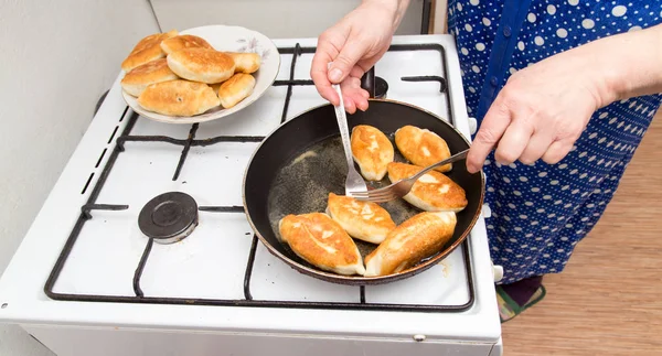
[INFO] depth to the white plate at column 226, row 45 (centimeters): 94.9
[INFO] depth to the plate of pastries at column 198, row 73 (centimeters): 84.7
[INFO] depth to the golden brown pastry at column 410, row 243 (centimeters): 70.0
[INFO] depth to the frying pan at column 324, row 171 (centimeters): 82.3
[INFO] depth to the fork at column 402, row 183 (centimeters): 75.8
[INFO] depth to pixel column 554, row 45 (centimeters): 81.0
